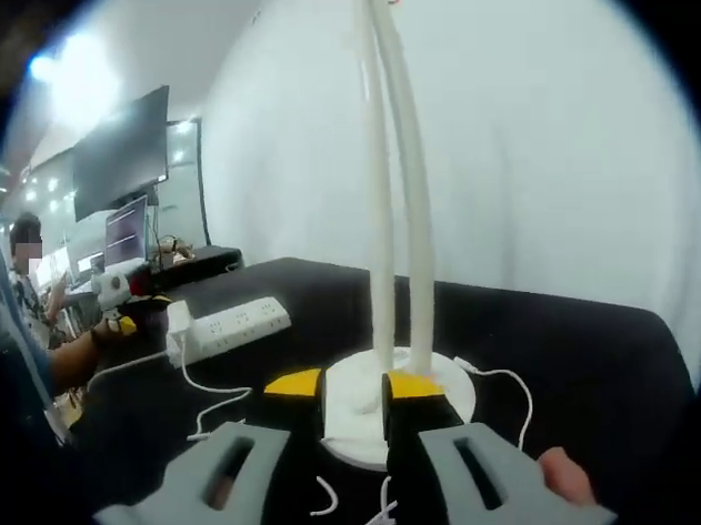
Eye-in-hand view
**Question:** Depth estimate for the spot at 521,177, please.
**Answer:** 30.8 centimetres from the camera.

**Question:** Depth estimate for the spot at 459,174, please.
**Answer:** 39.5 centimetres from the camera.

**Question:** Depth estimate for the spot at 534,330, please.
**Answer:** 23.1 centimetres from the camera.

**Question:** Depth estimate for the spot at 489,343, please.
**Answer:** 23.5 centimetres from the camera.

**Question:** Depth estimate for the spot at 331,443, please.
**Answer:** 13.4 centimetres from the camera.

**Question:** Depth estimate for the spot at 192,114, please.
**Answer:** 179.1 centimetres from the camera.

